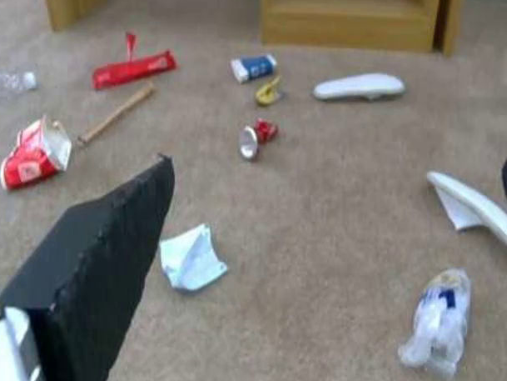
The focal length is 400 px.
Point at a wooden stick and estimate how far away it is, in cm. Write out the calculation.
Location: (147, 90)
Edges: (78, 143), (154, 86)
Apparent span = √((154 − 78)² + (143 − 86)²) = 95 px
Real span ≈ 23.7 cm
Distance from the camera = focal length × real span / apparent span = 400 × 23.7 / 95 = 99.8 cm
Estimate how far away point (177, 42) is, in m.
1.31
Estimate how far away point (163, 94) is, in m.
1.07
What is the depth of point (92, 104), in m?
1.01
